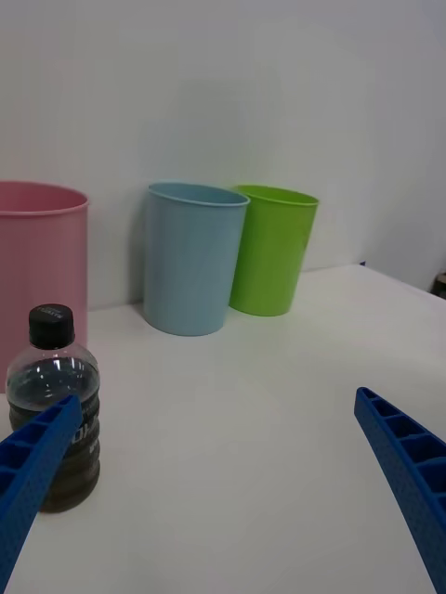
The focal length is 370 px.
1. Based on this photo, what's the distance between pixel x=195, y=60 and the bottle located at x=56, y=376? Tell me briefly.
That's roughly 20.6 in.
2. Based on this photo, what's the distance between pixel x=198, y=222 and pixel x=307, y=471? Tell me briefly.
That's roughly 13.4 in.
3. Based on this photo, what's the distance between pixel x=333, y=526 and pixel x=32, y=220? Tell me briefly.
That's roughly 15.6 in.
4. Based on this photo, what's the distance between pixel x=167, y=410 and pixel x=75, y=176? Tell me briefly.
That's roughly 14.1 in.
